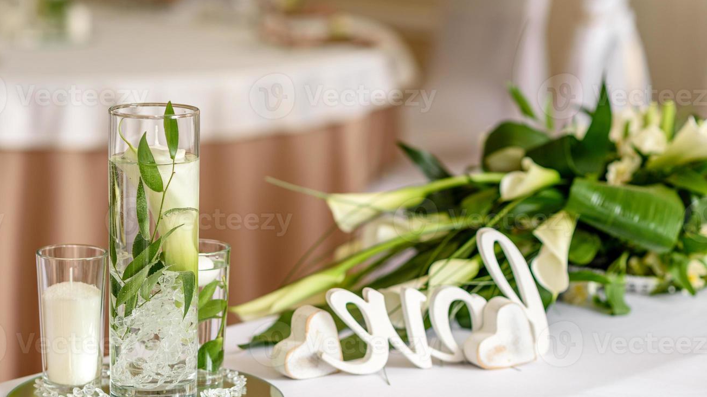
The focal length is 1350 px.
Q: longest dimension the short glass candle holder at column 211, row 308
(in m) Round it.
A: 0.13m.
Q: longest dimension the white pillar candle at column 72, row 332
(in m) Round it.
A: 0.09m.
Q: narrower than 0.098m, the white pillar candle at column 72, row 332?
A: Yep.
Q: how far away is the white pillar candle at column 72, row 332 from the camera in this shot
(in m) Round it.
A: 1.15m.
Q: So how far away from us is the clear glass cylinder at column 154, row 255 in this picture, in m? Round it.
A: 1.09m.
